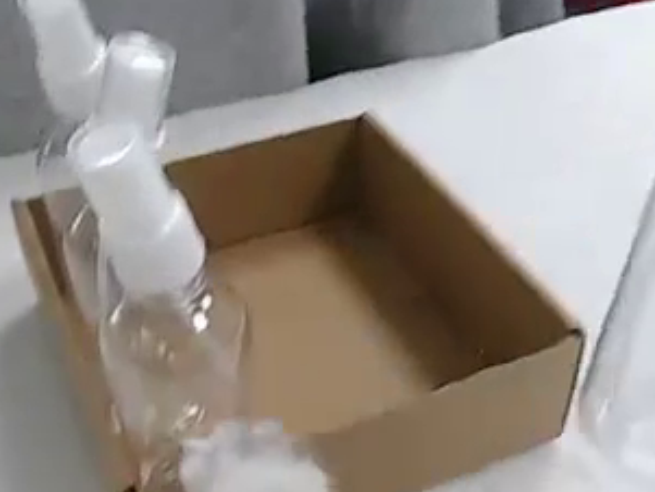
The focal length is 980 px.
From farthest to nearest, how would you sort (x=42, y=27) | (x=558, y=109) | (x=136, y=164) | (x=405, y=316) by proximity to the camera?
1. (x=558, y=109)
2. (x=405, y=316)
3. (x=42, y=27)
4. (x=136, y=164)

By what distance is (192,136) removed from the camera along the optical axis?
0.499 m

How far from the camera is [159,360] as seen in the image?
26.6 centimetres

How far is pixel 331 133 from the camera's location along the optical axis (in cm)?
41.2

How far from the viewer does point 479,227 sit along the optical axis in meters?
0.351

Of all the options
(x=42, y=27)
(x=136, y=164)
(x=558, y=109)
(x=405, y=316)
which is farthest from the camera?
(x=558, y=109)

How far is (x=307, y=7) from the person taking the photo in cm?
56.2

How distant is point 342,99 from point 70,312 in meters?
0.234

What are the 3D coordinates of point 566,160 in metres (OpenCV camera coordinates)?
(0.112, -0.040, 0.470)

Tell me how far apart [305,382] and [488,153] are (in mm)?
172

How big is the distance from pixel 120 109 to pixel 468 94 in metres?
0.284

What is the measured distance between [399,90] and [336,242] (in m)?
0.131

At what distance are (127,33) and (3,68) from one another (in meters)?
0.062

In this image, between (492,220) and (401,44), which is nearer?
(492,220)

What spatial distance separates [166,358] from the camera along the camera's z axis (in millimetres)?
266

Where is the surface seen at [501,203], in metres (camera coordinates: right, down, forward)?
(0.077, -0.019, 0.445)

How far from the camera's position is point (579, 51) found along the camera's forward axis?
55.2cm

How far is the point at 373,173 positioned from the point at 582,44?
0.199 m

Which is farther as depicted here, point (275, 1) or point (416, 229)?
point (275, 1)

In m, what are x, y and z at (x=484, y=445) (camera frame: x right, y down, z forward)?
(0.052, 0.066, 0.323)

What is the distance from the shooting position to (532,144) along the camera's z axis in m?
0.481

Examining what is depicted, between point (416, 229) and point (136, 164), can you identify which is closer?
point (136, 164)

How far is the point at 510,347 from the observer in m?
0.351
